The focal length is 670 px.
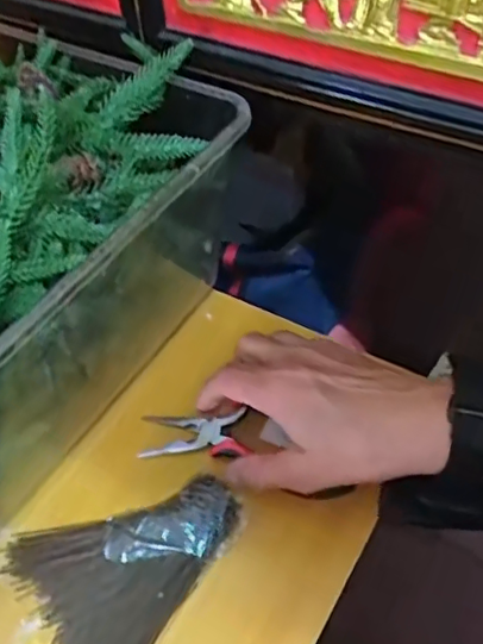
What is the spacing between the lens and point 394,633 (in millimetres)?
820

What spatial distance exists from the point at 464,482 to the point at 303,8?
265 millimetres

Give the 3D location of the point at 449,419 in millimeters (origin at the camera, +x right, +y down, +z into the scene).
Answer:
(100, 47, 323)

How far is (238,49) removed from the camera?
0.410 m

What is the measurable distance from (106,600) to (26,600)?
44 mm

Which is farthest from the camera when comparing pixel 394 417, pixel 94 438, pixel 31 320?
pixel 94 438

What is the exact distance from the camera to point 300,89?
0.405m

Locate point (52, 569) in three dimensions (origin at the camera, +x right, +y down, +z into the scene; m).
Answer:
(-0.103, 0.135, 0.361)

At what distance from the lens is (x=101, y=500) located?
394 mm

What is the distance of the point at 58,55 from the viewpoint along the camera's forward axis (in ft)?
1.491

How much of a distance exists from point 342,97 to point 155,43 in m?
0.129

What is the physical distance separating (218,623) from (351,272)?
2.224ft

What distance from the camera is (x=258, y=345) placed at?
0.397 meters

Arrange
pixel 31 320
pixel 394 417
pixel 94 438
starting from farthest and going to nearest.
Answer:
pixel 94 438 → pixel 394 417 → pixel 31 320

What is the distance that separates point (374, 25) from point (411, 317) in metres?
0.660

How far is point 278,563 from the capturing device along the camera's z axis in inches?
14.15

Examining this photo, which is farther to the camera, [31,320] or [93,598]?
[93,598]

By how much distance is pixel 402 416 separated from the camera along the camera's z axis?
0.330 m

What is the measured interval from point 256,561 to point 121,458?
0.346ft

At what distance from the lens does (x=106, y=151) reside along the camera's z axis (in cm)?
39.7

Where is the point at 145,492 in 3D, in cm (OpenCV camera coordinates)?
(-5.7, 10.1, 39.6)

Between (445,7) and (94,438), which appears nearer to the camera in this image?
(445,7)
